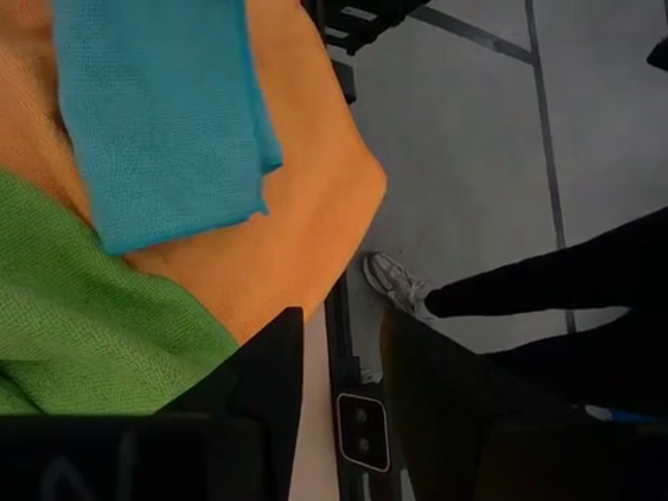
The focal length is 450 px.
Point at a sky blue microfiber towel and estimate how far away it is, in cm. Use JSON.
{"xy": [176, 146], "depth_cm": 23.4}
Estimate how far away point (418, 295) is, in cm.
135.9
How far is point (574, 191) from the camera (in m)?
2.056
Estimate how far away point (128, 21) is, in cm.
22.8
